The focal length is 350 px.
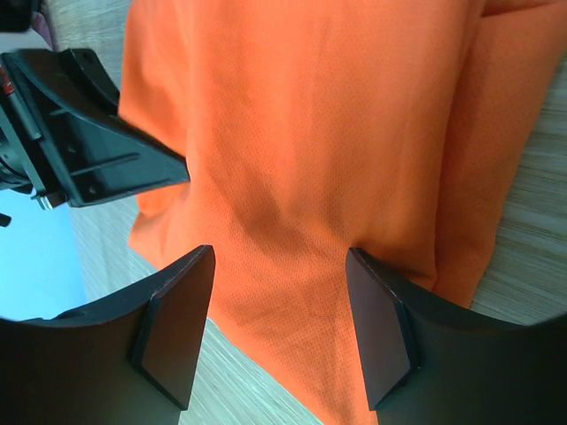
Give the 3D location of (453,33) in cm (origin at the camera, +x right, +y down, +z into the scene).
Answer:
(4.8, -5.2, 9.9)

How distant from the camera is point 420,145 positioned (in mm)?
113

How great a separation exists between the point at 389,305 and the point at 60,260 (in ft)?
2.76

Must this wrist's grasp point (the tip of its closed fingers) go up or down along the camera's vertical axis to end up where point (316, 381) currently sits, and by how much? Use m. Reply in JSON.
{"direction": "down", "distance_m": 0.061}

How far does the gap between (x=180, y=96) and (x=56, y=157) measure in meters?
0.09

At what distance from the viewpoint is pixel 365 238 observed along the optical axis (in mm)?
135

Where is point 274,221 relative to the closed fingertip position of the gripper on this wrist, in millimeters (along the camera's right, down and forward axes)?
(-2, -13, 15)

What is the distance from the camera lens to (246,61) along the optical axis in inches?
6.10

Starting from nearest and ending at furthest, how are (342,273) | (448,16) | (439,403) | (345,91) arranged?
(439,403), (448,16), (345,91), (342,273)

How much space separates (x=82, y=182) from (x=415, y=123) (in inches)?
8.29

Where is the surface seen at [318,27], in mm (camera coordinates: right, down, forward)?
(12, -68, 128)

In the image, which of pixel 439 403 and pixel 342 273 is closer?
pixel 439 403

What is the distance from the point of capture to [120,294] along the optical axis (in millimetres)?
90

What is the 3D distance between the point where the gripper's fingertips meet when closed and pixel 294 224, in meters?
0.02

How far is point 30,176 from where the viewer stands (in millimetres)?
222

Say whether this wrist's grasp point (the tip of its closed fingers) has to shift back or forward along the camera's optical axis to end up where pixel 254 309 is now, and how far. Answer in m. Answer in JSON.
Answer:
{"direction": "forward", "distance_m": 0.023}

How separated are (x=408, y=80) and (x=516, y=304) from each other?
8.2cm

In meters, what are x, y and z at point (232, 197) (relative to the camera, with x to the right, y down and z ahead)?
(-0.026, -0.007, 0.172)

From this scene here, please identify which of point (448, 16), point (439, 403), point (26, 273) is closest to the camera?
point (439, 403)

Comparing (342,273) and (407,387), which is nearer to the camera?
(407,387)

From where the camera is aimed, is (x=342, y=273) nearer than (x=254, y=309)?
Yes

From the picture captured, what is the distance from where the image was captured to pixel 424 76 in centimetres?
10.6

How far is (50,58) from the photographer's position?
0.699 feet

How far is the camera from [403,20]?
0.11 m

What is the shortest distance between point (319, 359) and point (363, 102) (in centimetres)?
11.3

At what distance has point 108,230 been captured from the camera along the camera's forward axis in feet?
1.53

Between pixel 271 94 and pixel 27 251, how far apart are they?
767 millimetres
